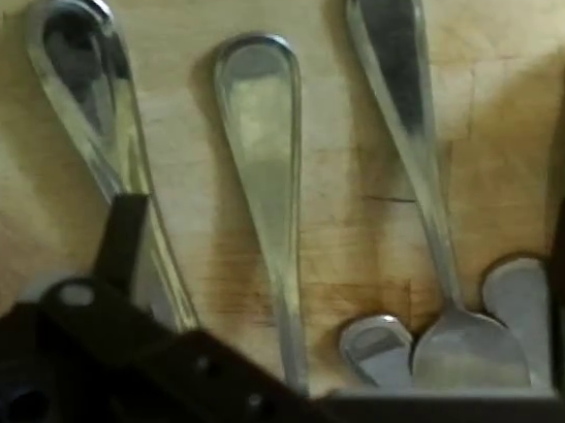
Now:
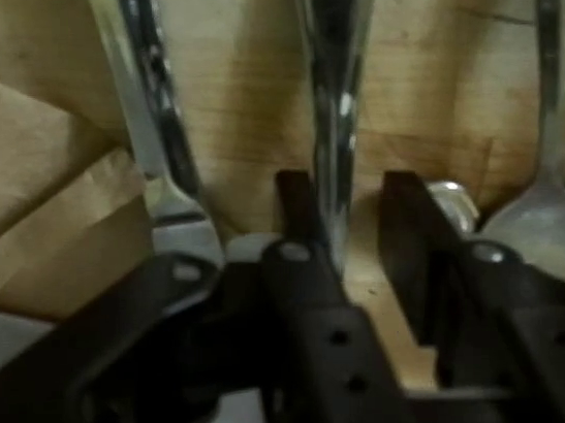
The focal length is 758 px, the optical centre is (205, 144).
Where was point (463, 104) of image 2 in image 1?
[383, 259]
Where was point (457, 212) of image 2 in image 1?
[395, 336]
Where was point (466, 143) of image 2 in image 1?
[391, 285]
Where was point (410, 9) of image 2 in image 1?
[332, 200]
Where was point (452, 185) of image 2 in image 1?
[388, 317]
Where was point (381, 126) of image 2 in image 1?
[328, 279]
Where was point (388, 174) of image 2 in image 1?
[336, 314]
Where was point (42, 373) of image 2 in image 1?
on the gripper
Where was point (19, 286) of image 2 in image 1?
out of view
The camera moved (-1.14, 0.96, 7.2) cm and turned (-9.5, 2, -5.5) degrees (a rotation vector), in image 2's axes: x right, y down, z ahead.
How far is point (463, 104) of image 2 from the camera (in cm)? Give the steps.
Match in image 1: (383, 259)
Lens distortion: small
Corrected for the turn = (383, 259) rotated by (9.5, -2, 5.5) degrees = (348, 147)
Parallax in x = 348 - 463 = -115 px
Pixels from centre = 348 - 205 = 143 px
Depth = (focal length * move right - pixels from centre * move ahead) / parallax = (758 * (-1.14) - 143 * 7.2) / (-115) = (-864.12 - 1029.6) / (-115) = -1893.72 / (-115) = 16.5 cm
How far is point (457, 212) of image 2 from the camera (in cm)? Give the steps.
Match in image 1: (395, 336)
Lens distortion: small
Corrected for the turn = (395, 336) rotated by (9.5, -2, 5.5) degrees = (349, 221)
Parallax in x = 349 - 457 = -108 px
Pixels from centre = 349 - 205 = 144 px
Depth = (focal length * move right - pixels from centre * move ahead) / parallax = (758 * (-1.14) - 144 * 7.2) / (-108) = (-864.12 - 1036.8) / (-108) = -1900.92 / (-108) = 17.6 cm
